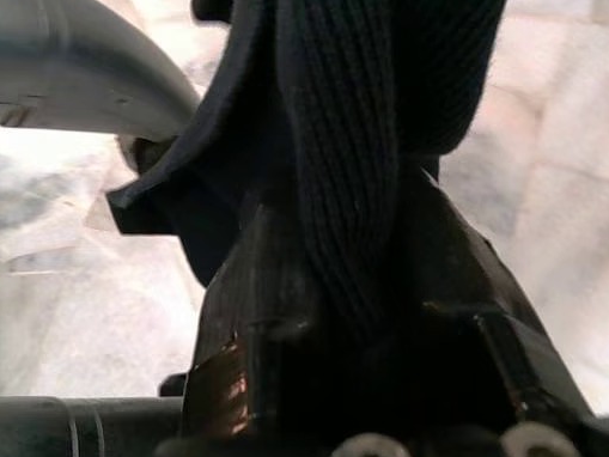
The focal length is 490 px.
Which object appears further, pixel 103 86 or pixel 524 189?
pixel 524 189

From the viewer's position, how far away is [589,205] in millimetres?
744

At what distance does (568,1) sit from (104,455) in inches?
38.40

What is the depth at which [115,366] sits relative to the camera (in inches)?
32.01

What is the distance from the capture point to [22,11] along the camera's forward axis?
9.86 inches

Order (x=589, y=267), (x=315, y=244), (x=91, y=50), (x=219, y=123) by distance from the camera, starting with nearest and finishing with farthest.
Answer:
(x=315, y=244)
(x=219, y=123)
(x=91, y=50)
(x=589, y=267)

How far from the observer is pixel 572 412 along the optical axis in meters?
0.068

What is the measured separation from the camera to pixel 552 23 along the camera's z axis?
837mm

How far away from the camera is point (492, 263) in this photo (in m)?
0.063

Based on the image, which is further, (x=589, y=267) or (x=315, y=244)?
(x=589, y=267)

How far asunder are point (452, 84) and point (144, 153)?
1.211 ft

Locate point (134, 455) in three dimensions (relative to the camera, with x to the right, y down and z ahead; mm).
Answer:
(-78, 104, 226)

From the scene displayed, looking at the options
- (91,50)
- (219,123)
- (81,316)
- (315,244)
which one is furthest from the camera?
(81,316)

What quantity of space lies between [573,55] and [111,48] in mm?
795

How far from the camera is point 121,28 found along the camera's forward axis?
307 millimetres

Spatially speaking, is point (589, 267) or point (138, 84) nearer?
point (138, 84)

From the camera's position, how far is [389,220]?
62 mm

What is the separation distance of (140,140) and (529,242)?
60.4 cm

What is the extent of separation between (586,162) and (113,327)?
32.37 inches

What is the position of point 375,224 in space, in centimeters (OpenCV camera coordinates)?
(0.9, -0.1, 6.1)

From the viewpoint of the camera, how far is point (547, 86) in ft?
2.643

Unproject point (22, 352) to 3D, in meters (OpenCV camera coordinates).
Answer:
(-0.491, 0.215, 0.848)
